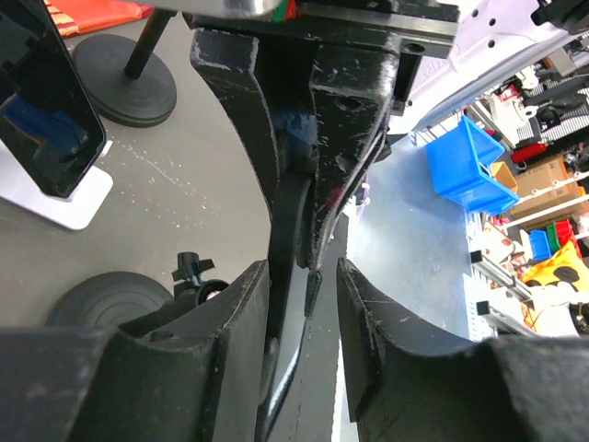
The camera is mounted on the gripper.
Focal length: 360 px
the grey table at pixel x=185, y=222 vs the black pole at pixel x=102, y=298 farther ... The grey table.
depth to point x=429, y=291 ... 66.4 centimetres.
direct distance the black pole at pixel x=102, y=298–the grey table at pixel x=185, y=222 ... 12.0 centimetres.
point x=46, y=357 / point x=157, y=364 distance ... 1.3 centimetres.
